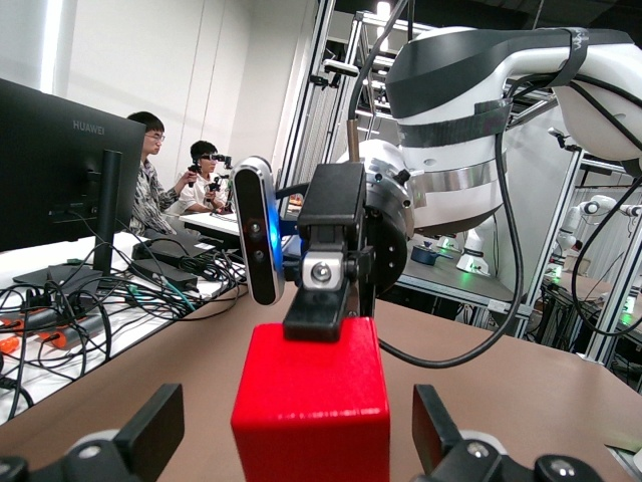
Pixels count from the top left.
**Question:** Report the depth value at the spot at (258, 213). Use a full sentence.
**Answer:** The spot at (258, 213) appears at a camera distance of 10.0 inches.

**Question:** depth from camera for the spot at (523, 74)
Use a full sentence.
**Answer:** The camera is separated from the spot at (523, 74) by 14.8 inches.

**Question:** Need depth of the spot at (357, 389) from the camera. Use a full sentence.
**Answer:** Along the camera's viewing axis, the spot at (357, 389) is 6.4 inches out.

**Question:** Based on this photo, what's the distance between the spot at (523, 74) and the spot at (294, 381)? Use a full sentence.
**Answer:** The distance of the spot at (523, 74) from the spot at (294, 381) is about 14.6 inches.

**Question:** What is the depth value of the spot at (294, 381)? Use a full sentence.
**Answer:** As far as I can tell, the spot at (294, 381) is 6.6 inches from the camera.

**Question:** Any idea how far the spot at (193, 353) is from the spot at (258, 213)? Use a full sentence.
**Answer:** A string stretched from the spot at (193, 353) to the spot at (258, 213) would measure 23.9 inches.

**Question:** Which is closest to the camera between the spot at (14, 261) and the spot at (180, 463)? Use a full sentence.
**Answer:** Of the spot at (14, 261) and the spot at (180, 463), the lower depth value goes to the spot at (180, 463).

